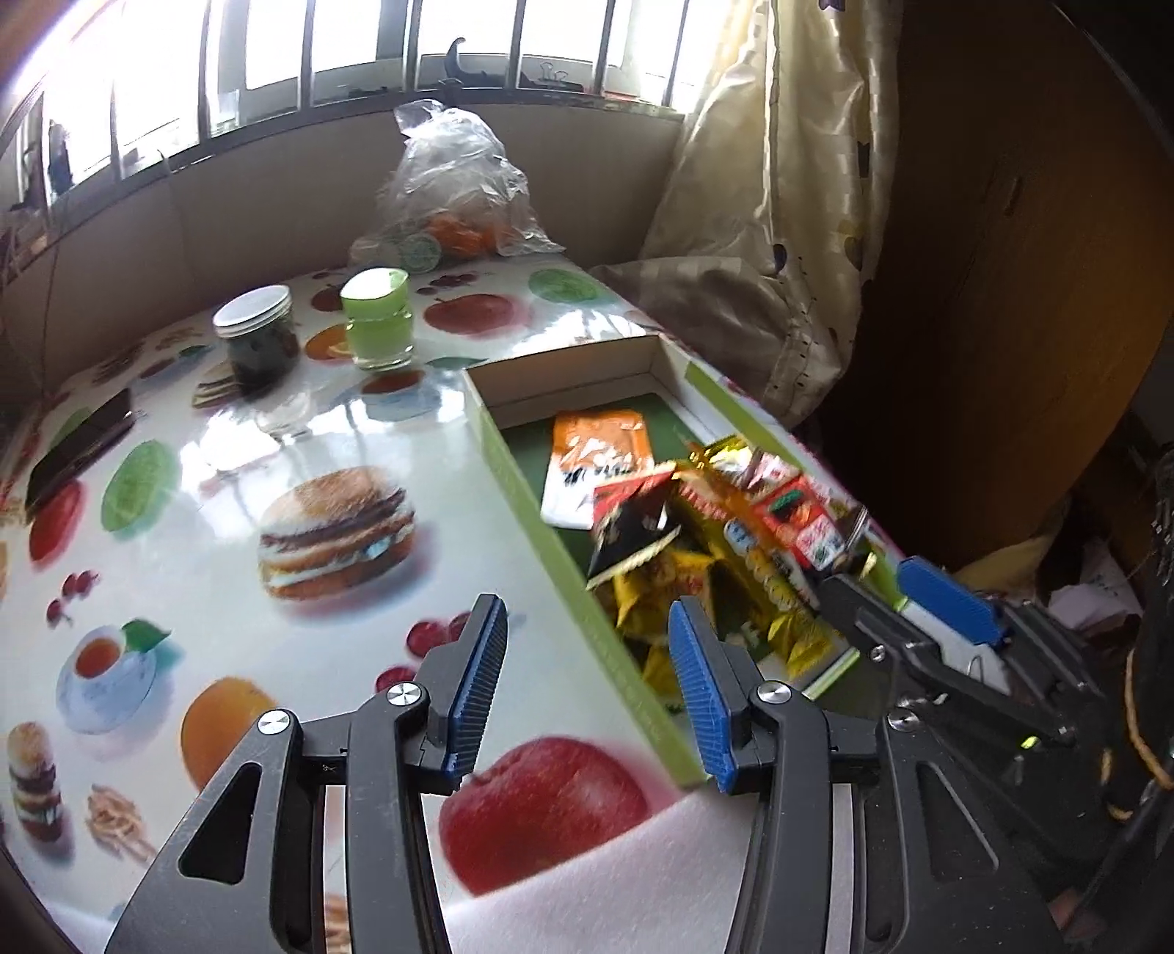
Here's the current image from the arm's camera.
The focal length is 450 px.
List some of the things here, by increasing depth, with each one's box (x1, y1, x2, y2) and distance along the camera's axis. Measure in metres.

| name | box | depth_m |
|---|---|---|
| yellow snack packet | [612, 545, 715, 646] | 0.168 |
| yellow snack packet | [642, 646, 683, 706] | 0.173 |
| yellow snack packet | [768, 613, 834, 679] | 0.183 |
| red snack packet | [754, 476, 845, 571] | 0.195 |
| orange and white packet | [541, 410, 655, 530] | 0.240 |
| dark jar with lid | [213, 285, 300, 396] | 0.262 |
| green glass jar | [340, 267, 414, 371] | 0.278 |
| clear plastic bag | [351, 100, 562, 272] | 0.383 |

